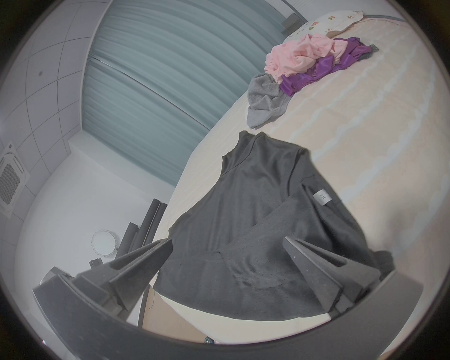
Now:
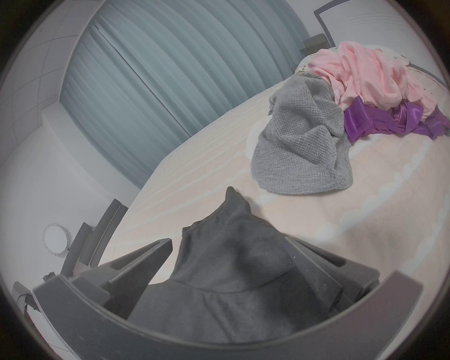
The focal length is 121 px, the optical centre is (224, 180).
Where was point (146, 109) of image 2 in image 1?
[167, 117]
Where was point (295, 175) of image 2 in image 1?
[260, 117]
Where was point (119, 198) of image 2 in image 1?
[158, 197]
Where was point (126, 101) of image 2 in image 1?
[147, 114]
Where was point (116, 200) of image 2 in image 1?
[155, 199]
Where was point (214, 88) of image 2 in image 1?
[218, 85]
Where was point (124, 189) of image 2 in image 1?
[161, 190]
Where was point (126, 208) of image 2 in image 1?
[165, 205]
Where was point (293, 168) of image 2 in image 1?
[260, 115]
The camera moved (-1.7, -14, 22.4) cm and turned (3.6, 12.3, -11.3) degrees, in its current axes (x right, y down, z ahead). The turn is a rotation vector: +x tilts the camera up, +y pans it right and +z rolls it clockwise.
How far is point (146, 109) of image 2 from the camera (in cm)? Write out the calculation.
Match in image 1: (167, 117)
Lens distortion: too large to triangulate
Estimated depth ≈ 115.8 cm
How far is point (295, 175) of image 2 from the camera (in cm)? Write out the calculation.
Match in image 1: (260, 117)
Lens distortion: too large to triangulate
Estimated depth ≈ 13.0 cm
